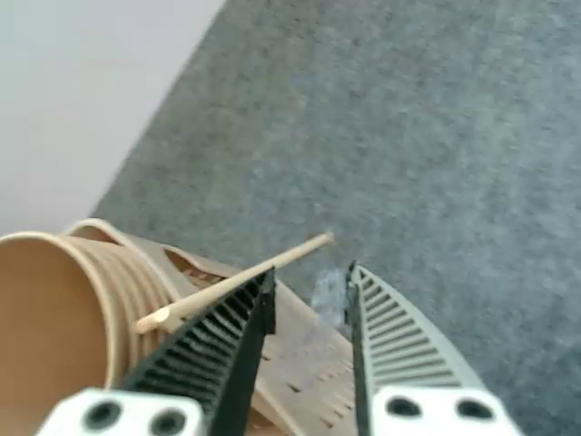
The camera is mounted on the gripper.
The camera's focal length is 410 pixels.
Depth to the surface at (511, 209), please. Approx. 24.6 centimeters.
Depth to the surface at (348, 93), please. Approx. 30.3 centimeters.
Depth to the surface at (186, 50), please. Approx. 36.3 centimeters.
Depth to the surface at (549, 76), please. Approx. 25.6 centimeters.
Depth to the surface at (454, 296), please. Approx. 24.6 centimeters.
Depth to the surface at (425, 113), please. Approx. 27.9 centimeters.
